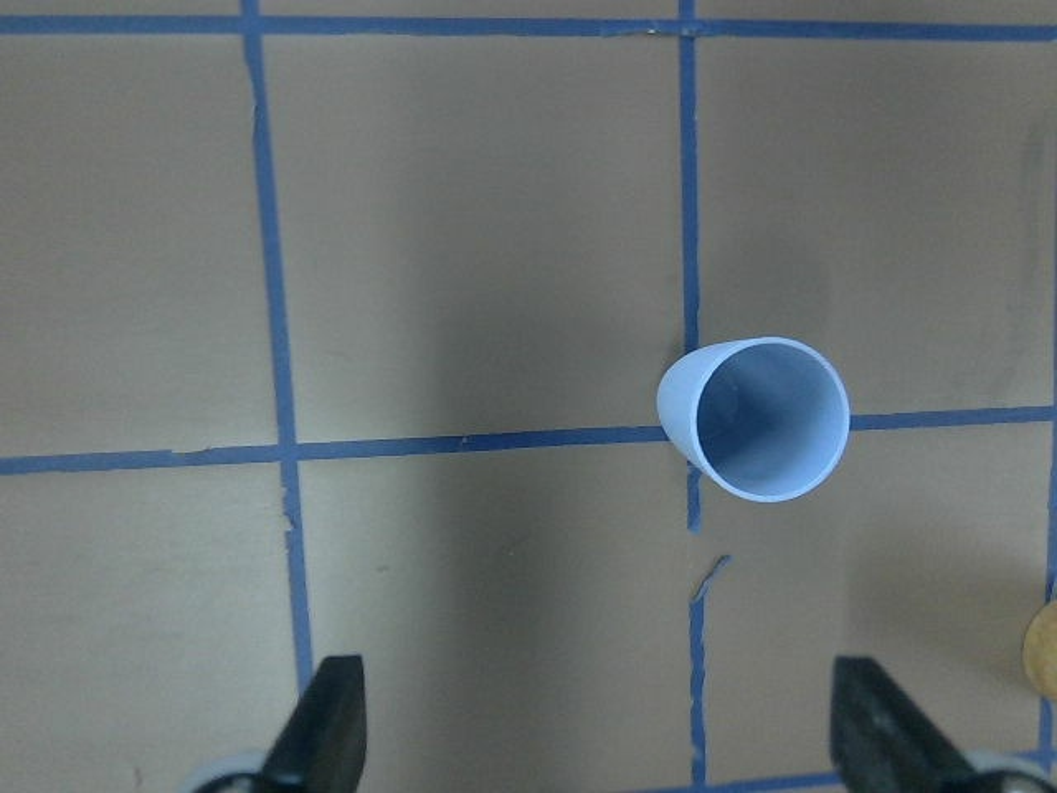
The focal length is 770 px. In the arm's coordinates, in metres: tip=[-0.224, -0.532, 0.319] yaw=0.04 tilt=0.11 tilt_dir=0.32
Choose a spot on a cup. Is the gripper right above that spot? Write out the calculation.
Cup: at (753, 408)
Where the gripper would land: (503, 451)
Gap right in the picture ~ 0.154 m
Gap up in the picture ~ 0.023 m
Picture right, in the arm's axes = (cos(yaw), sin(yaw)) = (cos(0.04), sin(0.04)) = (0.999, 0.040)
Picture up, in the arm's axes = (-sin(yaw), cos(yaw)) = (-0.040, 0.999)
Move = gap right * picture right + gap up * picture up = 0.154 * (0.999, 0.040) + 0.023 * (-0.040, 0.999) = (0.153, 0.029) m
Goal = tip + move = (-0.224, -0.532) + (0.153, 0.029) = (-0.071, -0.503) m
Length of the move = sqrt(0.153**2 + 0.029**2) = 0.156 m
Lined up (within 0.02 m)? 0.156 >= 0.02, so no
